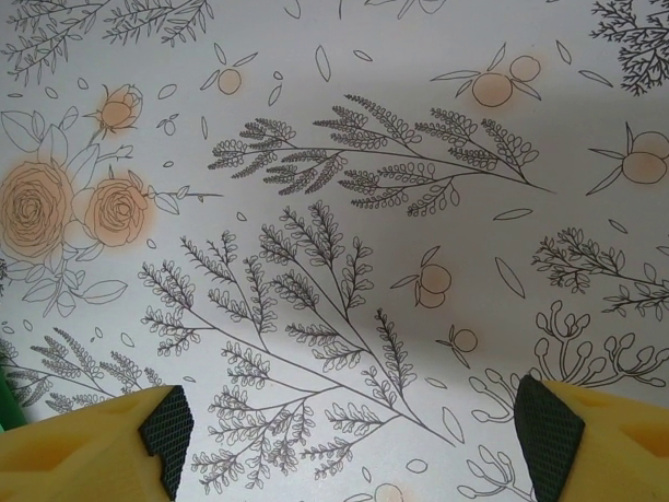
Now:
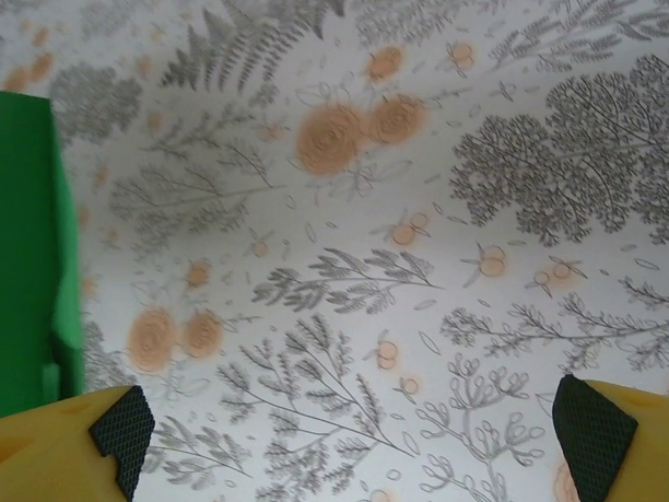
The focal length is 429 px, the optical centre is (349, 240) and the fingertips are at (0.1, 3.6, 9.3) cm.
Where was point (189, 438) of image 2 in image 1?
[89, 365]
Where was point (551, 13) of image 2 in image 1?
out of view
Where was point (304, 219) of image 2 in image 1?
[316, 38]
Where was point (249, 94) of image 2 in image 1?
out of view
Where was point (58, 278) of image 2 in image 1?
out of view
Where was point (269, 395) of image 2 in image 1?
[225, 320]
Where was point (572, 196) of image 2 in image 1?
out of view
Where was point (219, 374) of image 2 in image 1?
[144, 277]
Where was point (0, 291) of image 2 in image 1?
out of view
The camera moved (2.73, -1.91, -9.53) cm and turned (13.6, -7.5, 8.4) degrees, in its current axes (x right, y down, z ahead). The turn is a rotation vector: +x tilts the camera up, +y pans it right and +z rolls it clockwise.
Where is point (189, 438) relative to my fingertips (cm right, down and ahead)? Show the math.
Match in image 1: (89, 365)
Lens distortion: small
With the camera's turn undone = (89, 365) rotated by (-13.6, 7.5, -8.4) degrees = (165, 508)
Parallax in y = 508 - 438 = 70 px
Pixels from centre = 508 - 240 = 268 px
Depth = (focal length · move down - pixels from centre · move ahead) / parallax = (429 · (-1.91) - 268 · (-9.53)) / 70 = (-819.39 - (-2554.04)) / 70 = 1734.65 / 70 = 24.8 cm
Right of the camera ≈ -9.4 cm
Down from the camera ≈ 11.5 cm
From the fingertips = (right, down, depth) - fingertips = (-9.4, 11.5, 24.8) - (0.1, 3.6, 9.3) = (-9.5, 7.9, 15.5) cm
Between the fingers? no
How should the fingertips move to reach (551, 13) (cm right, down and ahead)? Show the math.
Match in image 1: out of view, so can't triangulate
Depth ≈ 22.1 cm
Right of the camera ≈ 10.6 cm
Down from the camera ≈ -11.9 cm
From the fingertips = (right, down, depth) - fingertips = (10.6, -11.9, 22.1) - (0.1, 3.6, 9.3) = (10.5, -15.5, 12.8) cm
Between the fingers? no
